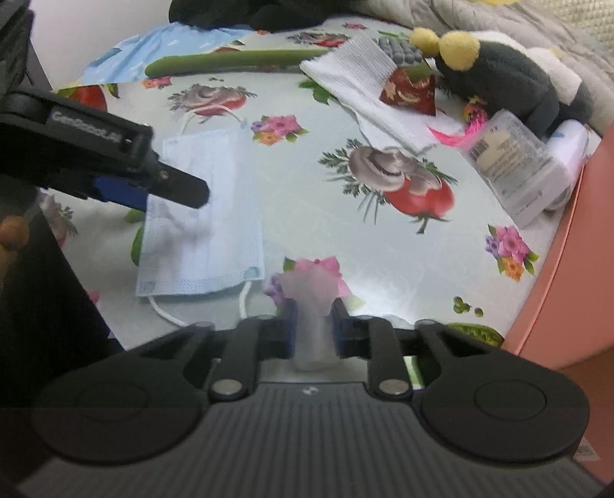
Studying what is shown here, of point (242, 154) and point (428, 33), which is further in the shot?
point (428, 33)

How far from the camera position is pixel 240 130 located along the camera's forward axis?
11.05 inches

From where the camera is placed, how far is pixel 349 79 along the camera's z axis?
30.4 cm

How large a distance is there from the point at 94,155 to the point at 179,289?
0.11 meters

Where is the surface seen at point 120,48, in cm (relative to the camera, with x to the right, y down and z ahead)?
(-53.8, -54.2, 52.7)

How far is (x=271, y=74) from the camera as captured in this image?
353mm

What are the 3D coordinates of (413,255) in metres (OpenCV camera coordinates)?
(0.077, 0.011, 0.203)

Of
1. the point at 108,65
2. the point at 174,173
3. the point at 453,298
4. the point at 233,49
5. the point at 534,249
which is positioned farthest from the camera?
the point at 108,65

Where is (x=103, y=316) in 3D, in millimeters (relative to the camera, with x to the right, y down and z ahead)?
(-156, 58, 166)

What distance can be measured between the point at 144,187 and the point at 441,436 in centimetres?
16.5

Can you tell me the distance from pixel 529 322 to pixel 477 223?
10.2cm

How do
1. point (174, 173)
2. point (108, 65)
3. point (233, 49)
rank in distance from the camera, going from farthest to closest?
point (108, 65) → point (233, 49) → point (174, 173)

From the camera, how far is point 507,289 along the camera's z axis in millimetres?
187

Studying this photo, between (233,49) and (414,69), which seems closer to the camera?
(414,69)

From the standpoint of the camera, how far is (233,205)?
22.7cm

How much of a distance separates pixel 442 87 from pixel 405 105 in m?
0.11

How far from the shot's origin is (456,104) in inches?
12.75

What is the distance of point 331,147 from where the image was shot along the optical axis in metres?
0.27

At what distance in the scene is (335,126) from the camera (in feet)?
0.93

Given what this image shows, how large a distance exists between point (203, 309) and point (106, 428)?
0.15 metres

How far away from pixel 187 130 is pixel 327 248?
213 millimetres

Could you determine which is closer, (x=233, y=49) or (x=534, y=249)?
(x=534, y=249)

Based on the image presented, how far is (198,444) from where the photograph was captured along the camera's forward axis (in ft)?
0.13
